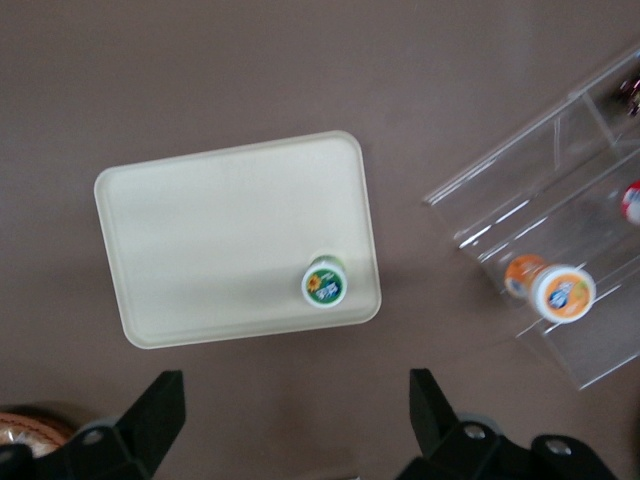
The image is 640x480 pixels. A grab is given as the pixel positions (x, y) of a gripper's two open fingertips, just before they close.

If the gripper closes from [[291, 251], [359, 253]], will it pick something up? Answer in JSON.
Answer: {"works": false, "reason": "slips"}

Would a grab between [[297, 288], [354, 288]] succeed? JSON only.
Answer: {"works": true}

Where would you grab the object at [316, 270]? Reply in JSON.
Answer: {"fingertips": [[297, 272], [353, 286]]}

